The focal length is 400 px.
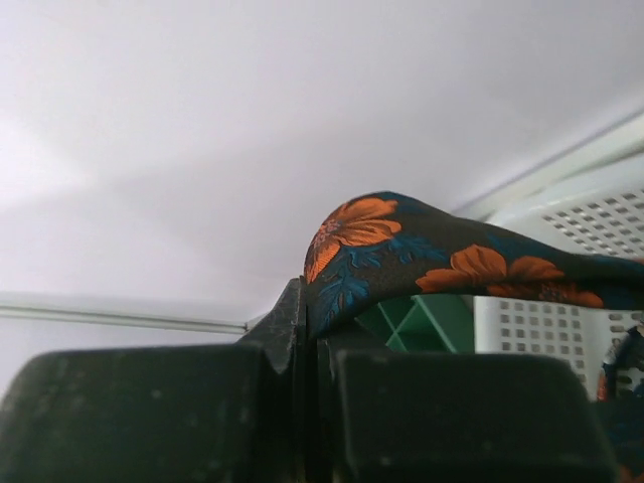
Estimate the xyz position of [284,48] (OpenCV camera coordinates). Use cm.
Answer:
(-2.8, -13.6, 27.8)

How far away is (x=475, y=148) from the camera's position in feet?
1.275

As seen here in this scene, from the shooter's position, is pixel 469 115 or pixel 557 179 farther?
pixel 557 179

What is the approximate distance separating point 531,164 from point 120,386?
1.466 ft

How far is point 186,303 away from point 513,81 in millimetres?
815

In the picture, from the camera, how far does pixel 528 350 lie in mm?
297

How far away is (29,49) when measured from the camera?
278 mm

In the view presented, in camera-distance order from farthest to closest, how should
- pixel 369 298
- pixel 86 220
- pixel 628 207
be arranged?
pixel 86 220 > pixel 628 207 > pixel 369 298

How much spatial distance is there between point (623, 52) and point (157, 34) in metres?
0.331

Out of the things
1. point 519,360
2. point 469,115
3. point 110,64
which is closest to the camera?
point 519,360

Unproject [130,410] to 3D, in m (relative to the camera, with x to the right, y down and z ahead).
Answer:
(-0.016, 0.014, 0.031)

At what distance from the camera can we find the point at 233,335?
3.644 ft

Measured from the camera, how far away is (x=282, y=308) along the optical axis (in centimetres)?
10.8

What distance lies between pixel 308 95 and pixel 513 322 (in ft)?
0.794

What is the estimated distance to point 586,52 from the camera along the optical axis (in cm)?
28.2

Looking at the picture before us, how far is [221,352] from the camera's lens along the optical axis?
4.0 cm

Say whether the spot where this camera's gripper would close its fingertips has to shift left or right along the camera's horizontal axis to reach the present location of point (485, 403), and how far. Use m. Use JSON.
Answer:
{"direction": "right", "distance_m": 0.016}

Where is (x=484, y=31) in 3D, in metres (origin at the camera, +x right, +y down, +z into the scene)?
(0.109, -0.142, 0.265)

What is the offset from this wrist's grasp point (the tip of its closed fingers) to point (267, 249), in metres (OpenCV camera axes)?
(-0.086, -0.005, 0.475)

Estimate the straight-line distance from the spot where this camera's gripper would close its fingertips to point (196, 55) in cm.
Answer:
22.1

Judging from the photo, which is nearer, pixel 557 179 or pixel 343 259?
pixel 343 259

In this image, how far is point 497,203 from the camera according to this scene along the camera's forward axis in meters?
0.441

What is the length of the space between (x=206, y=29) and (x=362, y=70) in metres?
0.114

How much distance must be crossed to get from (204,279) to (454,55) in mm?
609

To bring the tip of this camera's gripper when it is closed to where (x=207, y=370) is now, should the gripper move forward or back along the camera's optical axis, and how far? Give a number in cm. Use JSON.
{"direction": "back", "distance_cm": 11.3}

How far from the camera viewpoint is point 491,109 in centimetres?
33.7

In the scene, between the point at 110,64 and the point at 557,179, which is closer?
the point at 110,64
